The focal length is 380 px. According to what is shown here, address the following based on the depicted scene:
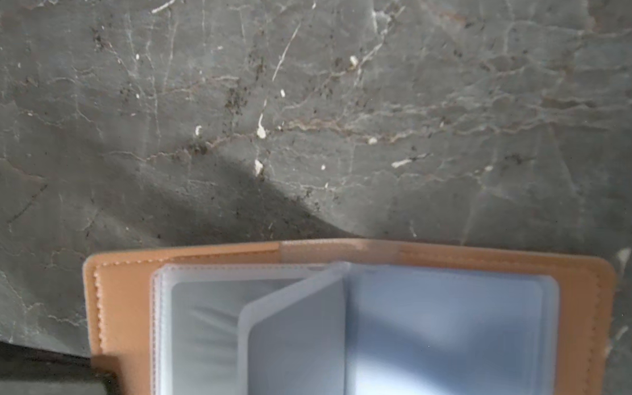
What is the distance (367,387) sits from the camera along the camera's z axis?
0.124m

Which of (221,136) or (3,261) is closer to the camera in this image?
(221,136)

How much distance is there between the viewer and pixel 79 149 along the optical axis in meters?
0.177

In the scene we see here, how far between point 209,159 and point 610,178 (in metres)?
0.132

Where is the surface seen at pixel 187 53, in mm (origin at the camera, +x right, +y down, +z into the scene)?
(-51, -52, 155)

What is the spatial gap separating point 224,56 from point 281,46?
0.024 m

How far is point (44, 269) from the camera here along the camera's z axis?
19.0 cm

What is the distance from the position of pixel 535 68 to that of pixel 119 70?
0.156 meters

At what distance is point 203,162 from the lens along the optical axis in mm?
155

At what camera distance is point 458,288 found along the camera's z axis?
117 mm

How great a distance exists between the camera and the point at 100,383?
10.9cm

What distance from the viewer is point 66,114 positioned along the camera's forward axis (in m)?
0.178

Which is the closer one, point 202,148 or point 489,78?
point 489,78

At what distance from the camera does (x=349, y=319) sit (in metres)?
0.126

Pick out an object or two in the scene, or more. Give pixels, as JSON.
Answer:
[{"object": "holder", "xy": [124, 323]}]

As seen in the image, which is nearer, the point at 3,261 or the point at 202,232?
the point at 202,232

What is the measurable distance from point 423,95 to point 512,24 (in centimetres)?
2.9

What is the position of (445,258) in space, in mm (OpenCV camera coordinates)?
(42, 19, 124)
